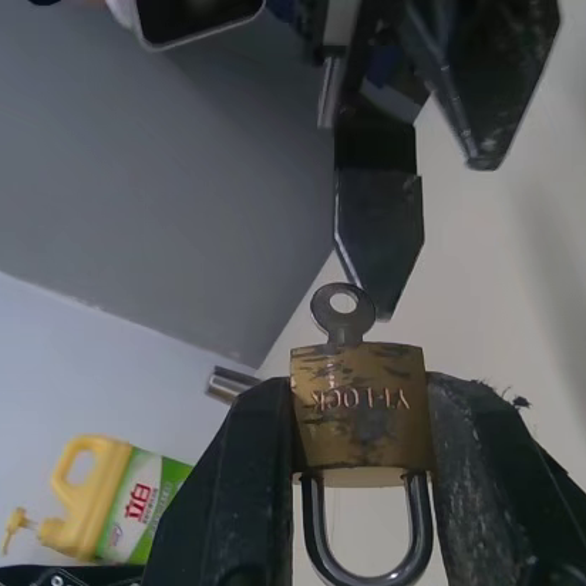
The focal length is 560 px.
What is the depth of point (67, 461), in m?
0.64
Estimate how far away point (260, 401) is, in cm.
8.8
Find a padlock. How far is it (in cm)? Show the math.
Location: (360, 391)
Edge pixels: (302, 443), (430, 437)
Size in the image = √((430 − 302)² + (443 − 437)²) = 128 px
Real size ≈ 2.2 cm
Depth = focal length × real size ÷ size in the image = 560 × 2.2 ÷ 128 = 9.6 cm
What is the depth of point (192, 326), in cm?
88.4
